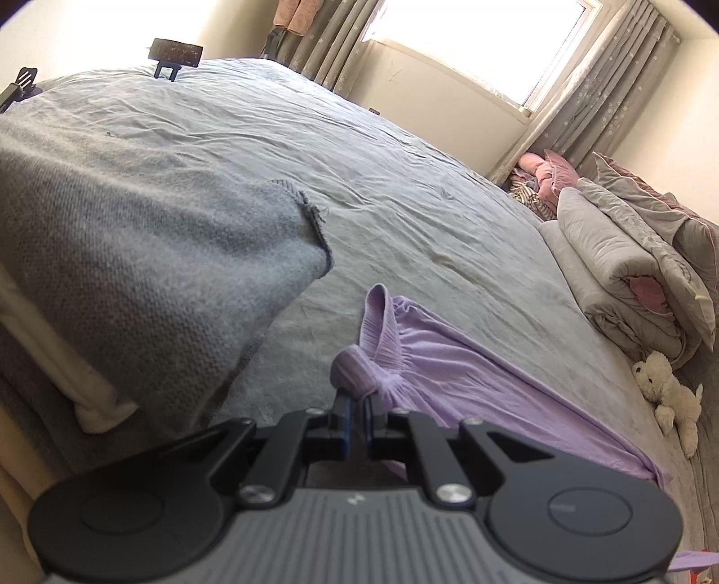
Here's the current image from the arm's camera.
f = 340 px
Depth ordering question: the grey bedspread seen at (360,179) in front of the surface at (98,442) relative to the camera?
Nope.
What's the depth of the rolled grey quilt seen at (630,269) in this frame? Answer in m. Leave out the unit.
0.625
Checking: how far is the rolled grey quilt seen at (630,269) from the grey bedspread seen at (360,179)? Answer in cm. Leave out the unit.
69.1
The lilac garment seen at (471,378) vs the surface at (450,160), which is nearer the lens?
lilac garment seen at (471,378)
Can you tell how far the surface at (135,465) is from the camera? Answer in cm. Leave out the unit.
6.2
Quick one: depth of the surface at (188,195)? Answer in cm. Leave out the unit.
11.5
